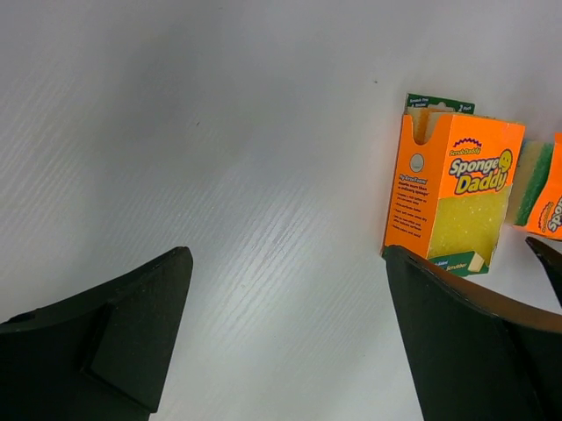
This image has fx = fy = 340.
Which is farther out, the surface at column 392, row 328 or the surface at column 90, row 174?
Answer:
The surface at column 392, row 328.
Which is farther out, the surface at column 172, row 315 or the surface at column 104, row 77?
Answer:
The surface at column 104, row 77.
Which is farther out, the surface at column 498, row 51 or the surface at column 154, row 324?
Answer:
The surface at column 498, row 51.
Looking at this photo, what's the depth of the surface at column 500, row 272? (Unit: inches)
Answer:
13.4 in.
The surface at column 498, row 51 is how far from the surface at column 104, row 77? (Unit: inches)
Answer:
11.5 in.
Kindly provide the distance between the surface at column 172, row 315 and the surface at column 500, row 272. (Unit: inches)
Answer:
13.1 in.
